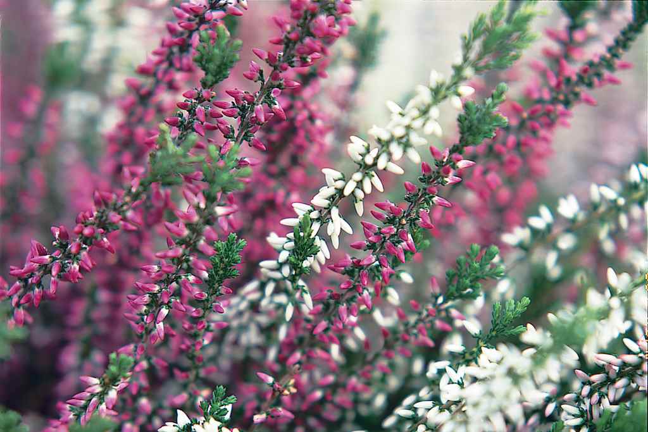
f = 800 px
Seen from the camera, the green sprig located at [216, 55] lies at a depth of 14 cm.
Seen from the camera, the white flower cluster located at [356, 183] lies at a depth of 15 cm.
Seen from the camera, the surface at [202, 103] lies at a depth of 15 cm.
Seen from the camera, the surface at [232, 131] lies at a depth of 15 cm.
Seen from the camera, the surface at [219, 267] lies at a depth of 14 cm.
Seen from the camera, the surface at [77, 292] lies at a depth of 21 cm.
